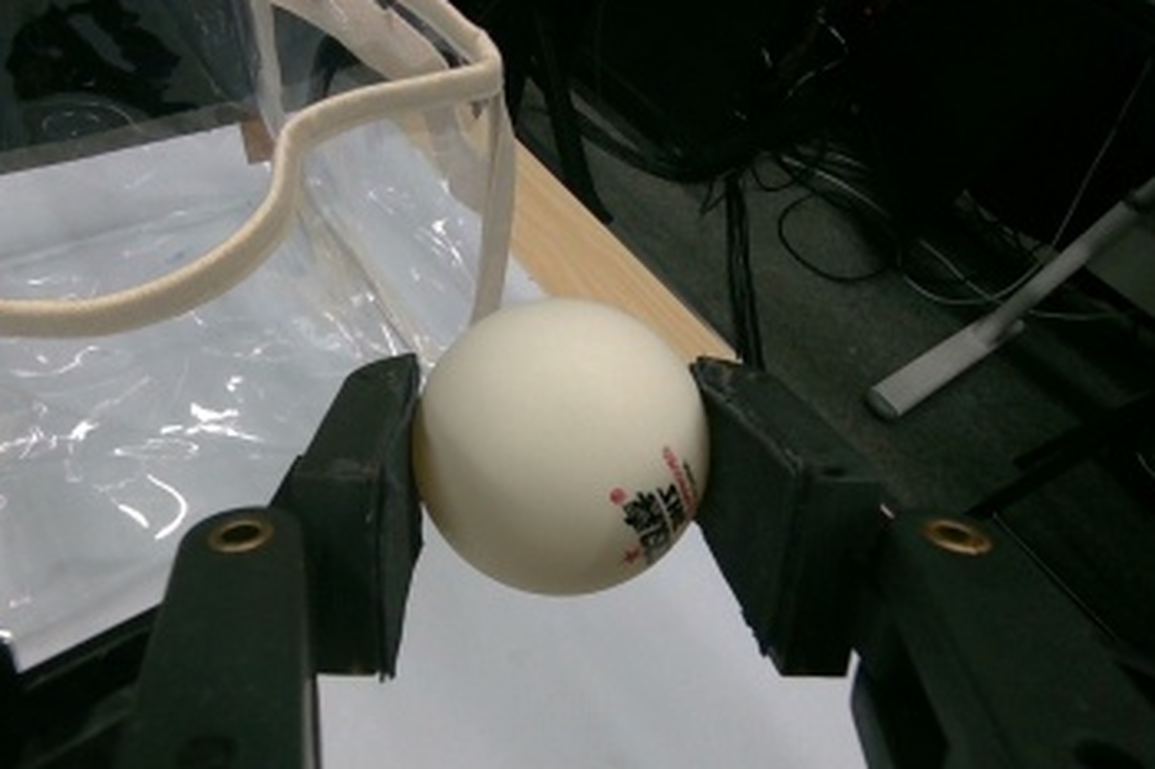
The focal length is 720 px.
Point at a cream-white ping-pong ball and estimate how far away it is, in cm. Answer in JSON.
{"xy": [559, 437], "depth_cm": 8.0}
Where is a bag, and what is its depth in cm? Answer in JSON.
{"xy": [110, 272], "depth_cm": 38.5}
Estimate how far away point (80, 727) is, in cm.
6.1
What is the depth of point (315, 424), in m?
0.35
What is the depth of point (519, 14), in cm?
138.4
